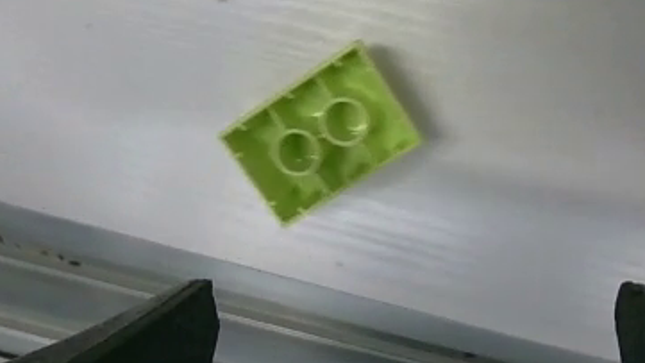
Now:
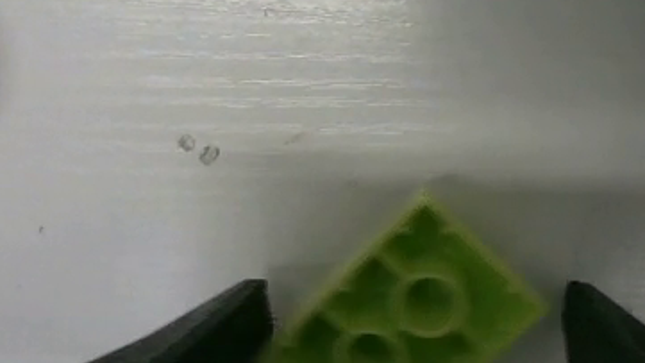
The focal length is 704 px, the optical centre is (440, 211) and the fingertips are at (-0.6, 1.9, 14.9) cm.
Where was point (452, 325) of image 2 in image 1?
[357, 140]
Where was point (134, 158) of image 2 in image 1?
out of view
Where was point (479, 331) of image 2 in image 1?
[374, 148]
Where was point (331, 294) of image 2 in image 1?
[279, 98]
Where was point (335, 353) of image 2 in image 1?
[271, 141]
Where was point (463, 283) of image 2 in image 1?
[370, 111]
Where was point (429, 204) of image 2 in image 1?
[357, 49]
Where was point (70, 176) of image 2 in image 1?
out of view
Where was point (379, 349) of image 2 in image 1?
[302, 146]
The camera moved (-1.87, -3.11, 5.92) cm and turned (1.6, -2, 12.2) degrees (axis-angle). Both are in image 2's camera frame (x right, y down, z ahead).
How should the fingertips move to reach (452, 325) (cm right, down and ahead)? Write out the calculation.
Match in image 1: (357, 140)
Lens distortion: small
Corrected for the turn = (357, 140) rotated by (-1.6, 2, -12.2) degrees = (371, 176)
Disparity in y = 176 - 325 = -149 px
Pixels from centre = 176 - 211 = -35 px
Depth = (focal length * move down - pixels from centre * move ahead) / disparity = (704 * (-3.11) - (-35) * 5.92) / (-149) = (-2189.44 - (-207.2)) / (-149) = -1982.24 / (-149) = 13.3 cm
Right of the camera = (x - centre x) * depth / focal length = (452 - 440) * 13.3 / 704 = 0.2 cm
Down from the camera = (y - centre y) * depth / focal length = (325 - 211) * 13.3 / 704 = 2.2 cm
From the fingertips = (right, down, depth) - fingertips = (0.2, 2.2, 13.3) - (-0.6, 1.9, 14.9) = (0.8, 0.3, -1.6) cm
Between the fingers? maybe
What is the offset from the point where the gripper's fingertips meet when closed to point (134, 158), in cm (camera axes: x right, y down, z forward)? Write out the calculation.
Match in image 1: out of view, so can't triangulate
Depth ~ 14.8 cm
Right of the camera = (x - centre x) * depth / focal length = (134 - 440) * 14.8 / 704 = -6.4 cm
Down from the camera = (y - centre y) * depth / focal length = (158 - 211) * 14.8 / 704 = -1.1 cm
From the fingertips = (right, down, depth) - fingertips = (-6.4, -1.1, 14.8) - (-0.6, 1.9, 14.9) = (-5.8, -3.0, -0.1) cm
Between the fingers? no
